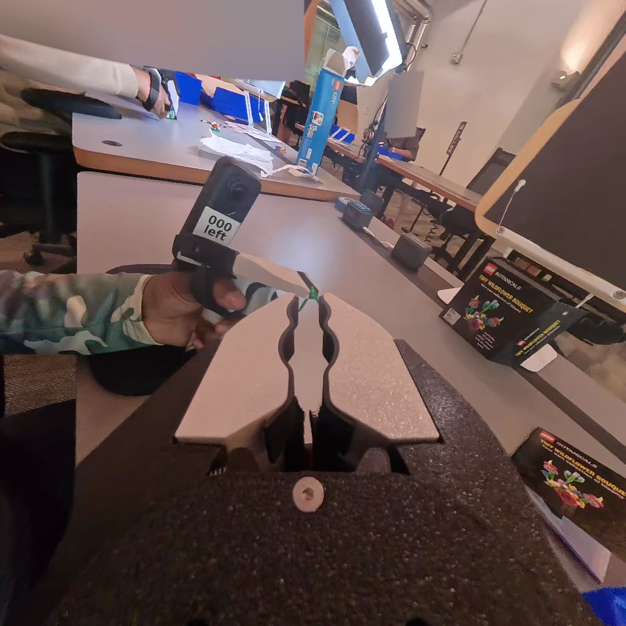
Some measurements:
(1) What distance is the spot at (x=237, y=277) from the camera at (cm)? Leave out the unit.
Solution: 19.2
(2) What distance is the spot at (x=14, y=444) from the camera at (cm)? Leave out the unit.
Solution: 26.4
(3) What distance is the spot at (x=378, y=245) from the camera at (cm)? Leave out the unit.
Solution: 69.3
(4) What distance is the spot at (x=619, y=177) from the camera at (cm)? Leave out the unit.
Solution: 39.3
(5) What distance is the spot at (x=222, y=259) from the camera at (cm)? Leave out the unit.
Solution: 18.2
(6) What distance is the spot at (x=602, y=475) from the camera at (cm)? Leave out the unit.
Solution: 29.2
